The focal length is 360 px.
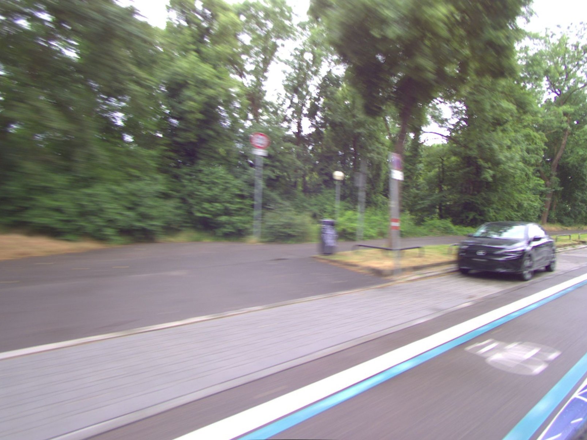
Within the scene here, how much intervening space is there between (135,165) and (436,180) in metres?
27.0

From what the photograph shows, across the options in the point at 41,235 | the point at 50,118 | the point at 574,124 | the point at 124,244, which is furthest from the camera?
the point at 574,124

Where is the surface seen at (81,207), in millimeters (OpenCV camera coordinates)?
(-6644, -379, 11446)

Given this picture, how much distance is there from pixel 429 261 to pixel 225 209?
11.5 m

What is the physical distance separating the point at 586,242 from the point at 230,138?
22060 mm

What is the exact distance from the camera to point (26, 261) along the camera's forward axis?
332 inches

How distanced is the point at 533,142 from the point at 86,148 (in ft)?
108

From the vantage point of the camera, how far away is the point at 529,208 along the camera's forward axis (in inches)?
1244

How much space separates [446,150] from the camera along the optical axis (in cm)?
2965

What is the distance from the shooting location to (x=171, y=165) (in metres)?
21.2

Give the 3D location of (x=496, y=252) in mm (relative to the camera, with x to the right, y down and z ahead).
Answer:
(5080, 781, 9123)

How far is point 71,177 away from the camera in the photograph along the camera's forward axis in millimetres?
12762

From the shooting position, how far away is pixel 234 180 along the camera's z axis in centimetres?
1944

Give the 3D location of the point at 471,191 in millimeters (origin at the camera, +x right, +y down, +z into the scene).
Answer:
(13748, -2111, 28031)

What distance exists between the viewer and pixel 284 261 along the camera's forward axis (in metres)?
9.97

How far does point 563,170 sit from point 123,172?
160 ft

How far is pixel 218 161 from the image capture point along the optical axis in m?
19.4

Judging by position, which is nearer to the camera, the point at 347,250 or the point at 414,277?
the point at 414,277

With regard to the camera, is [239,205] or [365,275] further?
[239,205]

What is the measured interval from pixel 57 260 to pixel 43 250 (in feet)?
5.28

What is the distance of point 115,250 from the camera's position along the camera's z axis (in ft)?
34.6

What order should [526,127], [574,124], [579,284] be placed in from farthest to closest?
[574,124] → [526,127] → [579,284]

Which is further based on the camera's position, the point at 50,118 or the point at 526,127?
the point at 526,127
